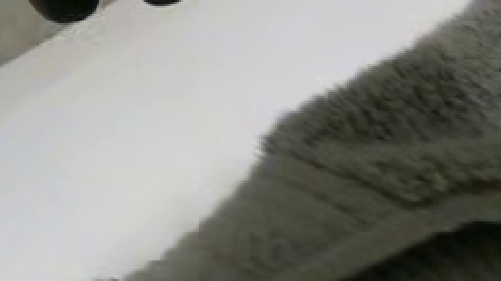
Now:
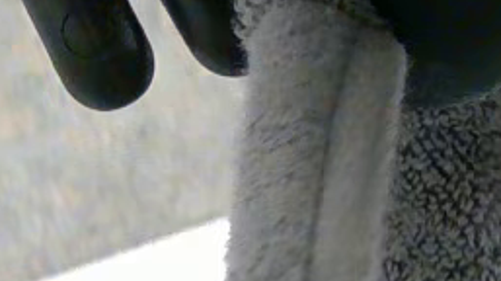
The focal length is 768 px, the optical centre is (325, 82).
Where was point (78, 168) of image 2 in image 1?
out of view
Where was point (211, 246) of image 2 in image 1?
[108, 19]
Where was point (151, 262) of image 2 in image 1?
[49, 50]
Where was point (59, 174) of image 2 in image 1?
out of view
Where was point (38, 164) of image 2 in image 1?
out of view
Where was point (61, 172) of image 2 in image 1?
out of view
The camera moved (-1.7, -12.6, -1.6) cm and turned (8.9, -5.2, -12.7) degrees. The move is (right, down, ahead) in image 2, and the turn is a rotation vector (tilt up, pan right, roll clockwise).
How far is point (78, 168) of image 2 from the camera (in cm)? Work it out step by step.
Same point in image 1: out of view, so can't triangulate
Estimated depth ≈ 67.0 cm
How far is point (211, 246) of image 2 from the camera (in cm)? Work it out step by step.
Same point in image 1: (108, 19)
Lens distortion: small
Without the rotation = (108, 19) rotated by (-8.9, 5.2, 12.7) degrees = (188, 100)
Shift in y = 100 − 246 = -146 px
Pixels from centre = 100 − 82 = 18 px
Depth = (focal length × move down − pixels from centre × move ahead) / shift = (768 × (-12.6) − 18 × (-1.6)) / (-146) = (-9676.8 − (-28.8)) / (-146) = -9648 / (-146) = 66.1 cm
